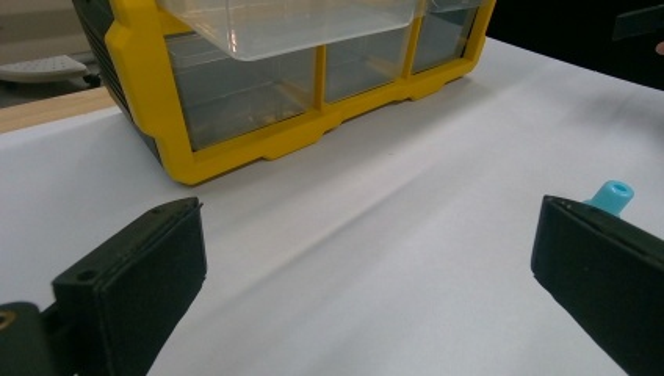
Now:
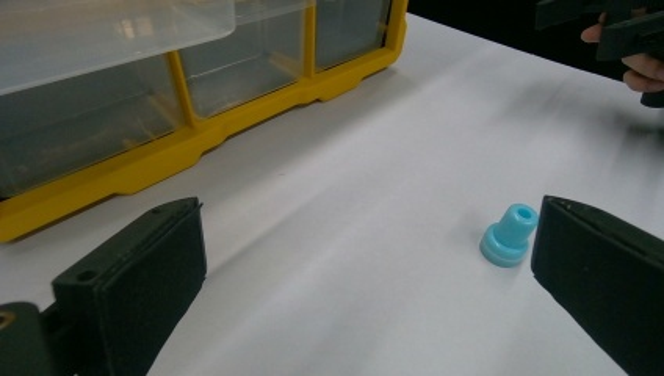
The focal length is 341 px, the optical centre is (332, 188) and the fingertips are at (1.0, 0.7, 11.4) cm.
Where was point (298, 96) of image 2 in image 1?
[396, 93]
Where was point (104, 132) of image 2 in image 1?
[249, 109]
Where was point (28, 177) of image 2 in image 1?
[208, 136]
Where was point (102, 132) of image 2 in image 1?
[248, 109]
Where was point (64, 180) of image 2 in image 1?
[230, 142]
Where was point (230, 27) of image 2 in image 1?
[408, 20]
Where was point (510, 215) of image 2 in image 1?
[607, 189]
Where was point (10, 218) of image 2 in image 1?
[195, 166]
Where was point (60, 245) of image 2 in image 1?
[221, 194]
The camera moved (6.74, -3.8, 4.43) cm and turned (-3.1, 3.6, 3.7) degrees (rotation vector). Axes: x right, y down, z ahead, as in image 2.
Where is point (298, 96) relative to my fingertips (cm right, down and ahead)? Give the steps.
Same point in image 1: (396, 93)
Lens distortion: small
With the camera's turn undone = (396, 93) rotated by (3.1, -3.6, -3.7) degrees = (368, 70)
Parallax in x = 368 - 298 = 70 px
Pixels from centre = 368 - 332 = 36 px
Depth = (focal length × move right - pixels from centre × move ahead) / parallax = (341 × 6.74 - 36 × 4.43) / 70 = (2298.34 - 159.48) / 70 = 2138.86 / 70 = 30.6 cm
Right of the camera = (x - centre x) × depth / focal length = (298 - 332) × 30.6 / 341 = -3.1 cm
Down from the camera = (y - centre y) × depth / focal length = (96 - 188) × 30.6 / 341 = -8.3 cm
Offset = (right, down, depth) - fingertips = (-3.1, -8.3, 30.6) - (1.0, 0.7, 11.4) = (-4.1, -9.0, 19.2) cm
Is that point where the fingertips would close? no
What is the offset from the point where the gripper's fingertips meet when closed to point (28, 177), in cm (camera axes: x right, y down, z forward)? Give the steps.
Same point in image 1: (208, 136)
Lens distortion: small
With the camera's turn undone = (208, 136) rotated by (3.1, -3.6, -3.7) degrees = (178, 124)
Parallax in x = 178 - 28 = 150 px
Pixels from centre = 178 - 332 = -154 px
Depth = (focal length × move right - pixels from centre × move ahead) / parallax = (341 × 6.74 - (-154) × 4.43) / 150 = (2298.34 - (-682.22)) / 150 = 2980.56 / 150 = 19.9 cm
Right of the camera ≈ -17.9 cm
Down from the camera ≈ -0.6 cm
Offset = (right, down, depth) - fingertips = (-17.9, -0.6, 19.9) - (1.0, 0.7, 11.4) = (-18.9, -1.3, 8.5) cm
Is that point where the fingertips would close? no
